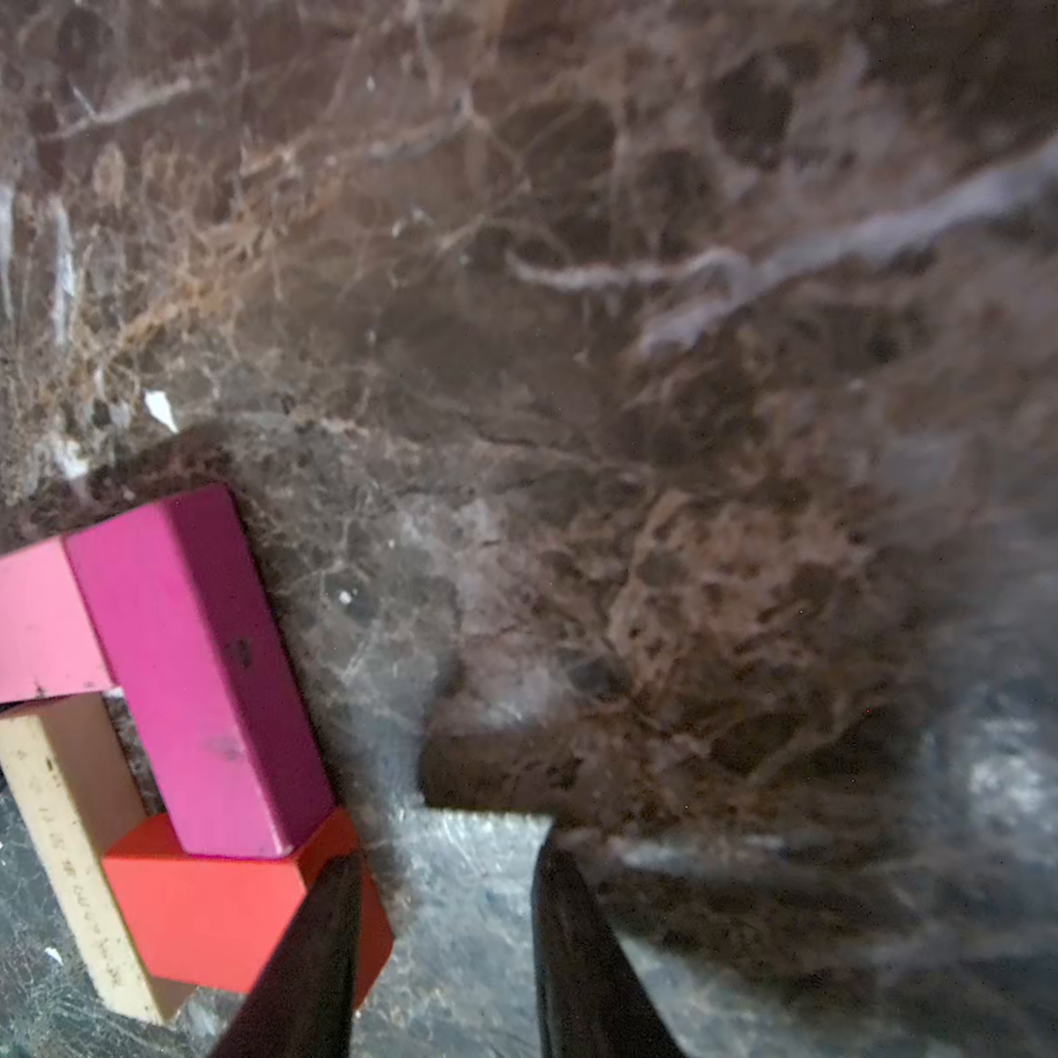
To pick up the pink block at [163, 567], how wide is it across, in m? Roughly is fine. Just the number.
0.03

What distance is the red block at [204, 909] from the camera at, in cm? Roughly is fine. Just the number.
12

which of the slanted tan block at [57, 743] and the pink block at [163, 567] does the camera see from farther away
slanted tan block

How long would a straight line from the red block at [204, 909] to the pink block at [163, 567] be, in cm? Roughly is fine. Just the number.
7

